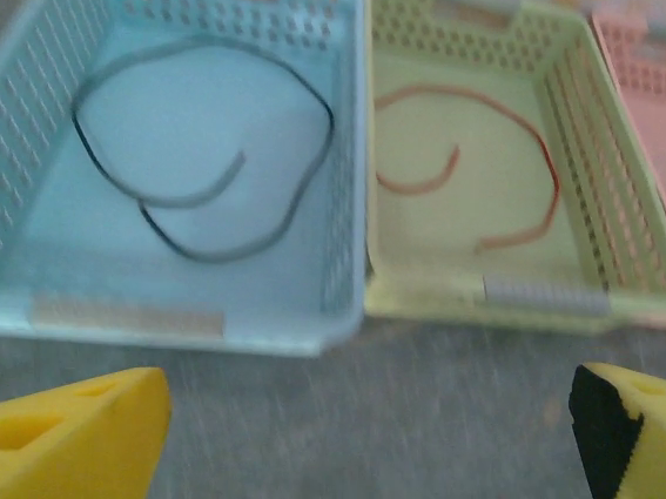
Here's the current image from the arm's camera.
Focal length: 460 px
gripper tip distance to the blue basket at x=180, y=324 ... 0.137 m.
